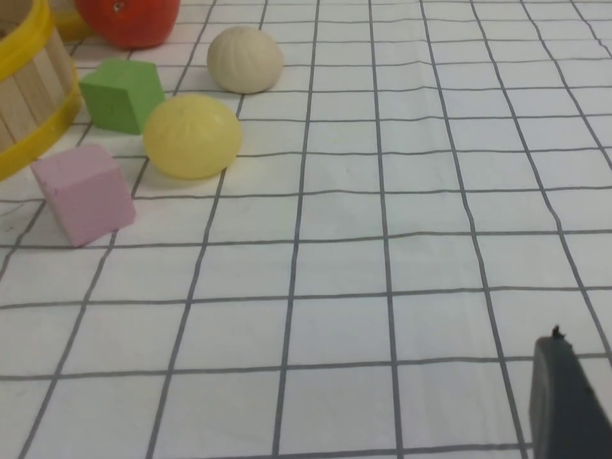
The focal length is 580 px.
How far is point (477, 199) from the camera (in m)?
0.335
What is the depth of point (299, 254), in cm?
30.0
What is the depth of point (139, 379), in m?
0.246
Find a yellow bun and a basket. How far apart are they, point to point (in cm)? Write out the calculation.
Yellow bun: pixel (192, 132), depth ≈ 32.5 cm
Basket: pixel (25, 96), depth ≈ 34.3 cm
Offset in the image plane ≈ 10.8 cm
Depth offset = 34.3 − 32.5 = 1.8 cm
Total distance = √(offset in the image plane² + depth offset²) = √(10.8² + 1.8²) = 10.9 cm
